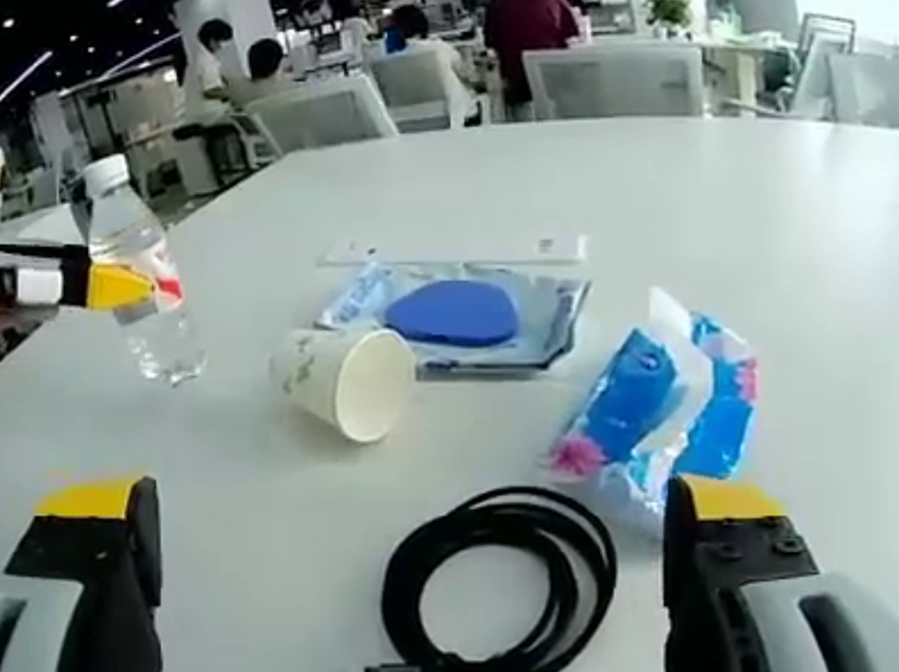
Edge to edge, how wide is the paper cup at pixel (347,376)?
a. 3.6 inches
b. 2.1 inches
a
